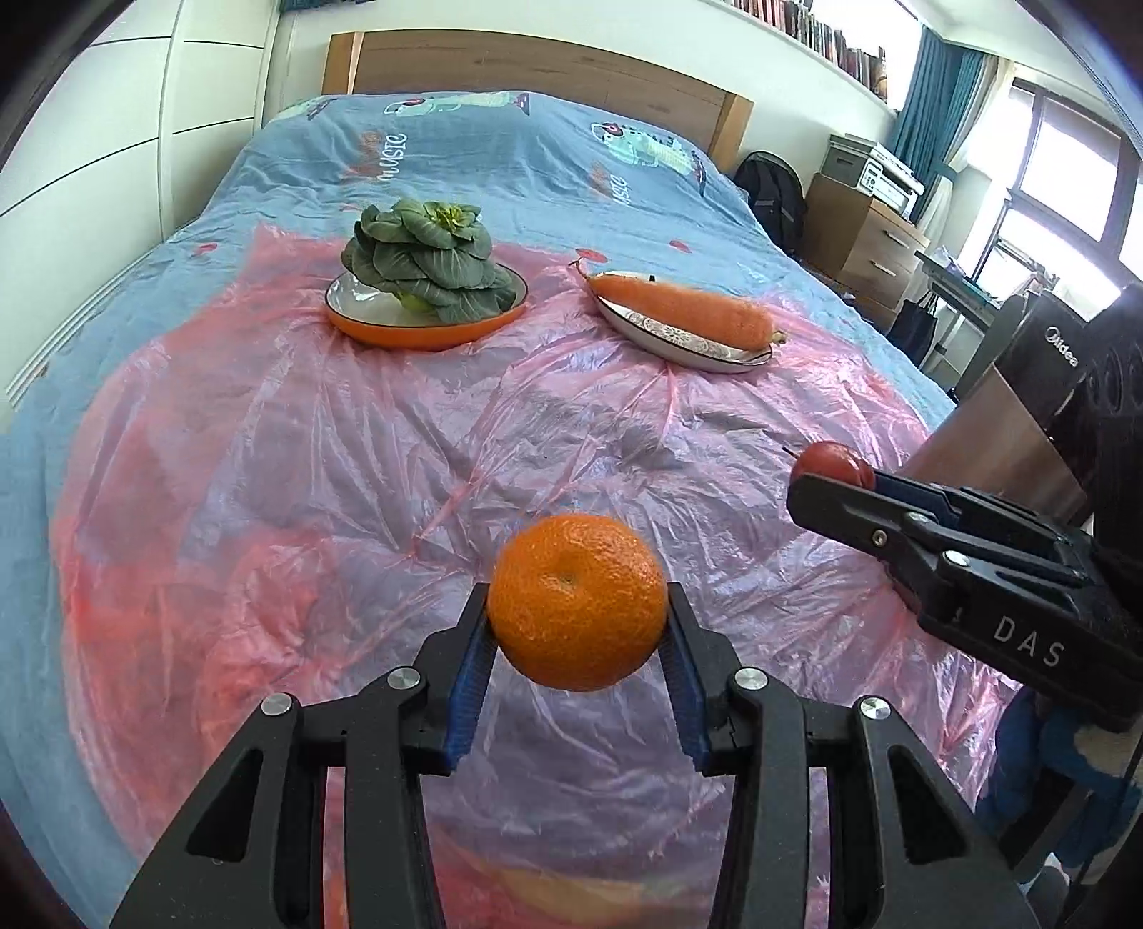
**Question:** How wide should I open the fingers to get around the orange seen at (577, 598)? Reply in plain English.
**Answer:** About 1.6 inches across.

**Question:** Could you tell me how far apart the pink plastic sheet seen at (283, 501) and the orange seen at (577, 598) really are? Reply in plain English.
**Answer:** Around 6.4 inches.

